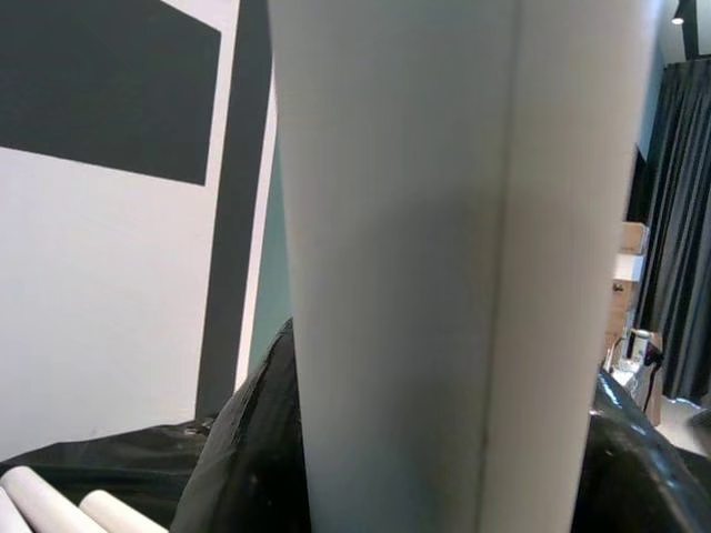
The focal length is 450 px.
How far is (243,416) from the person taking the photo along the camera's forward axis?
0.200ft

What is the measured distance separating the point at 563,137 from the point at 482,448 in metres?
0.041

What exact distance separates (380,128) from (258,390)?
1.55 inches

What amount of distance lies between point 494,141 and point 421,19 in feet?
0.050

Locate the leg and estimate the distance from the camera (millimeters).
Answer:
(443, 278), 57 millimeters

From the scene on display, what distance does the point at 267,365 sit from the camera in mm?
69

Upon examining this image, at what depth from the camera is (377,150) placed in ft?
0.179

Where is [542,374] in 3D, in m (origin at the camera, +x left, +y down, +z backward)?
(-0.025, 0.014, -0.061)

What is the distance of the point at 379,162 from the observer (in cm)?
5.5

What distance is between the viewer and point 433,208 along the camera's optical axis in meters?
0.055

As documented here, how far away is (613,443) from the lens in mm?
63

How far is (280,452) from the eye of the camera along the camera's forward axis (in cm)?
5.8

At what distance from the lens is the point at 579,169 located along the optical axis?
5.2 centimetres

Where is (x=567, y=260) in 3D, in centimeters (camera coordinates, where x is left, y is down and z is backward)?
(-2.5, -0.1, -5.5)
